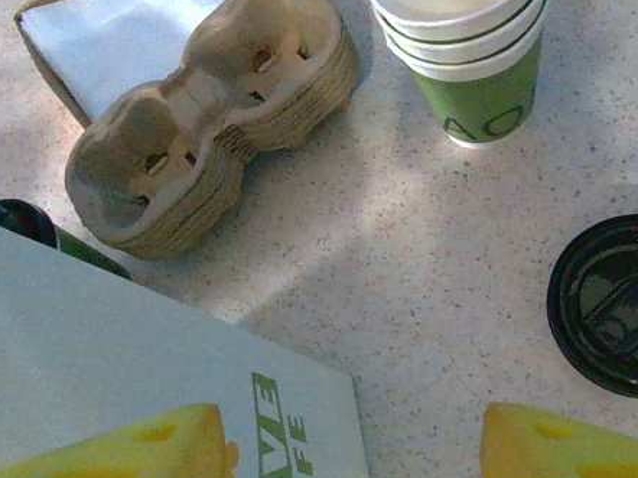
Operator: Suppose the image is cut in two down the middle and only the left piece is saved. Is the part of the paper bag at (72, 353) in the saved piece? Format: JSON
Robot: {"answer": "yes"}
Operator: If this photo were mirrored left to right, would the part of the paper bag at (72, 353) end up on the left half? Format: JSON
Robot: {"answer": "no"}
